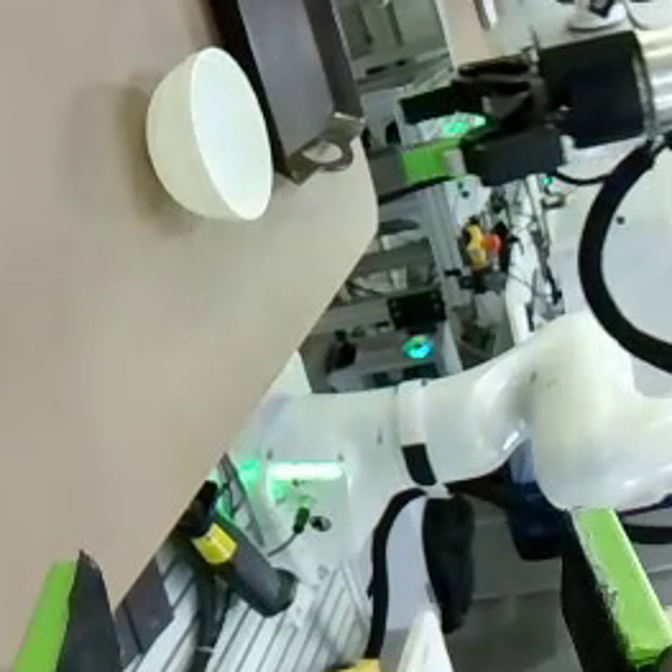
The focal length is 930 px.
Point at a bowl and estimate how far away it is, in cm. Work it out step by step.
Location: (203, 129)
Endpoints: (186, 62), (230, 217)
Size in pixels = √((230 - 186)² + (217 - 62)²) = 161 px
Physical size ≈ 10.2 cm
Depth = focal length × physical size / size in pixels = 930 × 10.2 / 161 = 58.9 cm
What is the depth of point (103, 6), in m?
0.599
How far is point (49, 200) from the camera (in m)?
0.503
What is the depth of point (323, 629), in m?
1.056
